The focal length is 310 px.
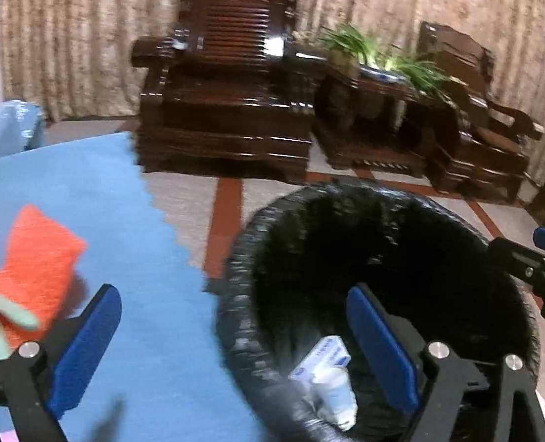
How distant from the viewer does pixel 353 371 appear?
44.3cm

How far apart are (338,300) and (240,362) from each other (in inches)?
10.66

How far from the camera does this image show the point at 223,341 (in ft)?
0.71

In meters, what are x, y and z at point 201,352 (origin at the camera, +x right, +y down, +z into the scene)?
(-0.051, 0.100, 0.211)

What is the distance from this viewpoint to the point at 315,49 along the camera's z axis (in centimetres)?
117.1

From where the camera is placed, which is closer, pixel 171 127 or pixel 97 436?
pixel 97 436

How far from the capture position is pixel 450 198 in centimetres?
157.2

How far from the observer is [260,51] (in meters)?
1.59

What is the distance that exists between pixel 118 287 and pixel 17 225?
0.361 ft

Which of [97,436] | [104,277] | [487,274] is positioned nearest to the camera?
[97,436]

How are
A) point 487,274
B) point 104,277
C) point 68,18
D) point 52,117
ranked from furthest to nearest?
point 52,117 → point 68,18 → point 487,274 → point 104,277

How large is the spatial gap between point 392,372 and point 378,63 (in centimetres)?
171.0

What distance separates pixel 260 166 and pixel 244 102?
37.1 cm

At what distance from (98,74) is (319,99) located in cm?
157.6

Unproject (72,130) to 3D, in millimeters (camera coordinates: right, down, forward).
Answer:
(-1364, -623, 1702)

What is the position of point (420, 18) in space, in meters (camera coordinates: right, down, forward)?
(1.112, -1.410, 1.629)

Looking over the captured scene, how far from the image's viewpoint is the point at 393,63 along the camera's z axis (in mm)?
1414

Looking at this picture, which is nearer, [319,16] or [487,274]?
[487,274]

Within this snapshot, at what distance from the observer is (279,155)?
4.409ft

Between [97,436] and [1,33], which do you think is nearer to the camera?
[97,436]

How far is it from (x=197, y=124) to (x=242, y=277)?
1146 millimetres

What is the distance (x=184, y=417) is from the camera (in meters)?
0.17

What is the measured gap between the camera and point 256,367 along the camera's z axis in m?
0.18
